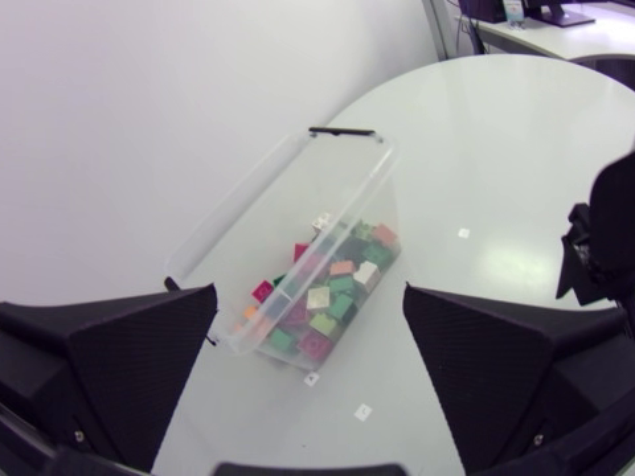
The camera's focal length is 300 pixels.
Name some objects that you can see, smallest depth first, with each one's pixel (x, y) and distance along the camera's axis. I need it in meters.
- colorful toy block: [279, 340]; 0.274 m
- colorful toy block: [298, 315]; 0.282 m
- colorful toy block: [318, 299]; 0.299 m
- colorful toy block: [344, 267]; 0.318 m
- colorful toy block: [361, 230]; 0.321 m
- colorful toy block: [340, 284]; 0.324 m
- colorful toy block: [315, 345]; 0.328 m
- colorful toy block: [326, 324]; 0.330 m
- colorful toy block: [343, 308]; 0.348 m
- colorful toy block: [381, 232]; 0.364 m
- colorful toy block: [375, 253]; 0.365 m
- colorful toy block: [368, 275]; 0.372 m
- clear plastic storage box: [293, 254]; 0.471 m

